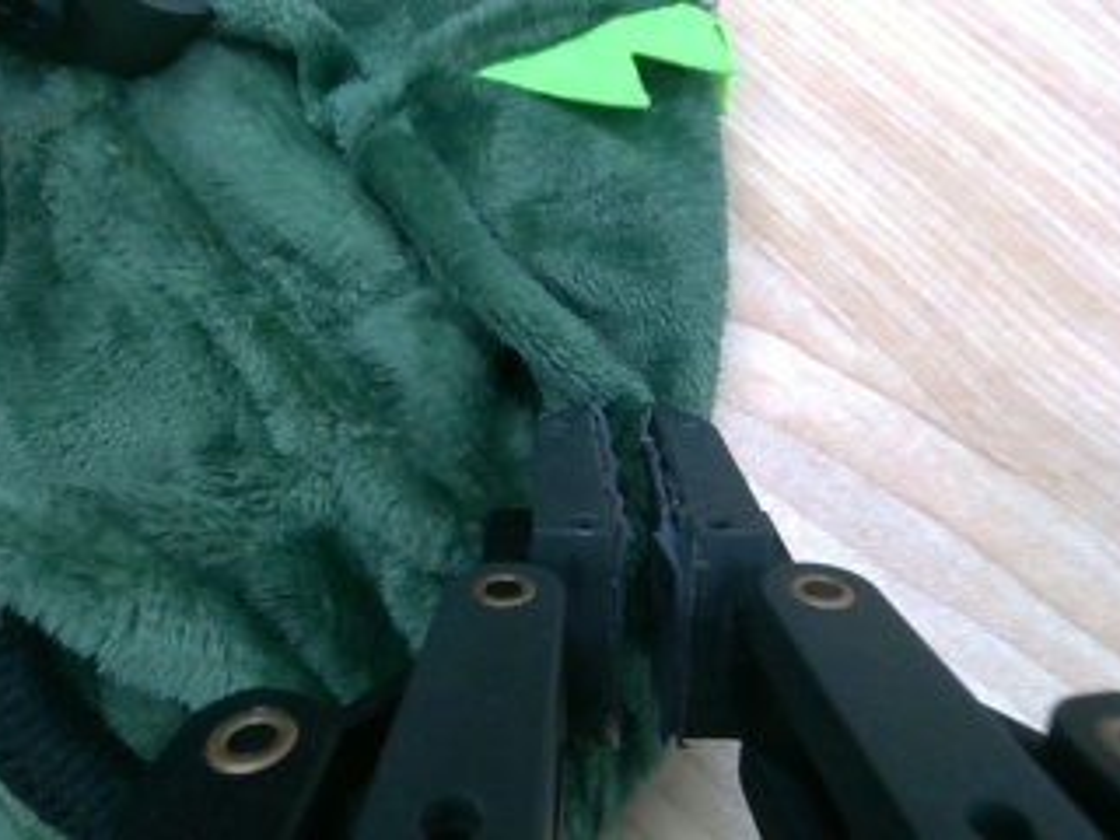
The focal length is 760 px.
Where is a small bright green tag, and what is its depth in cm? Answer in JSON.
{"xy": [579, 71], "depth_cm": 10.1}
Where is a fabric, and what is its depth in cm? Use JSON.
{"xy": [316, 253], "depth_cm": 10.0}
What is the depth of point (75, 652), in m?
0.08
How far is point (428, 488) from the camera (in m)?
0.09
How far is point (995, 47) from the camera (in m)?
0.14
